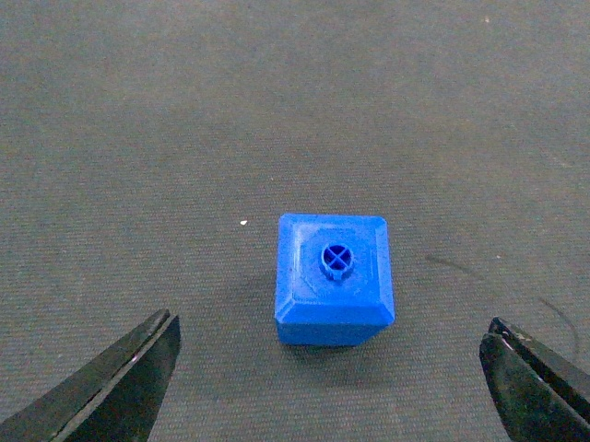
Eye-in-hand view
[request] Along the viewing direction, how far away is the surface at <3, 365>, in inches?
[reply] approximately 7.4 in
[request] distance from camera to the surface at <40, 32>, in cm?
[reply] approximately 29.4 cm
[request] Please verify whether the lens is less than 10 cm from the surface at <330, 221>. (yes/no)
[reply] no
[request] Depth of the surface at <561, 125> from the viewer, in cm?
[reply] approximately 28.0 cm
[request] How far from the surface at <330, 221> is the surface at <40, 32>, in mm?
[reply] approximately 301 mm
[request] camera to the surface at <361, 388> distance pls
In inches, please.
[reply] approximately 7.5 in
